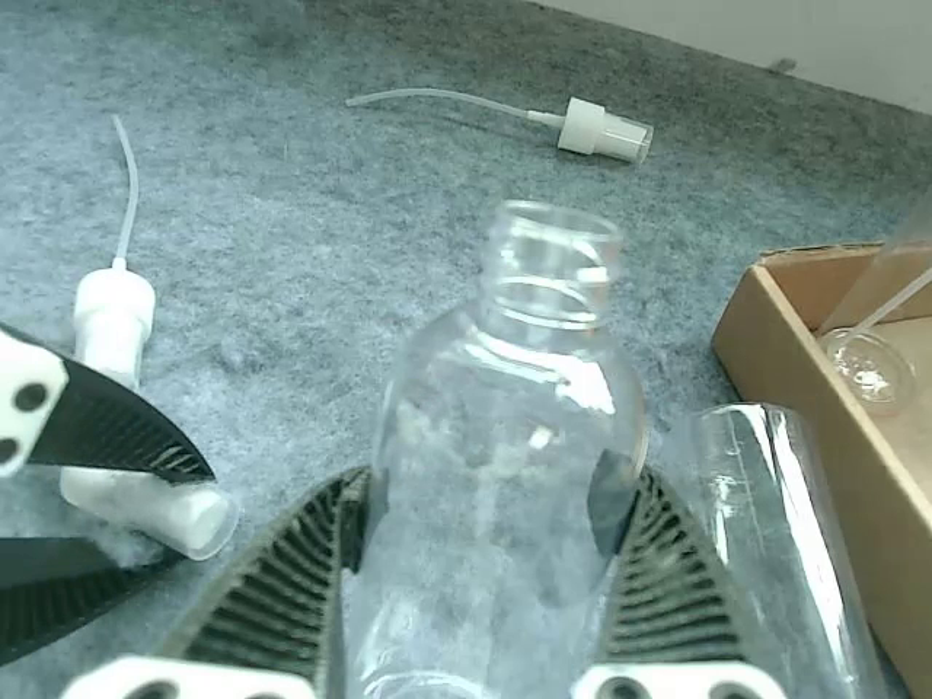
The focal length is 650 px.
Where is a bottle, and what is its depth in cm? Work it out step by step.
Location: (513, 436)
Edges: (376, 439), (634, 482)
Size in the image = √((634 − 376)² + (482 − 439)²) = 262 px
True size ≈ 4.8 cm
Distance = focal length × true size ÷ size in the image = 650 × 4.8 ÷ 262 = 11.9 cm
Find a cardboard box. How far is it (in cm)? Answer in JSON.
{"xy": [875, 457], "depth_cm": 17.6}
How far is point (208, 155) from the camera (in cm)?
28.7
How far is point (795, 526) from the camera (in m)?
0.166
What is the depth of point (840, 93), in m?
0.378
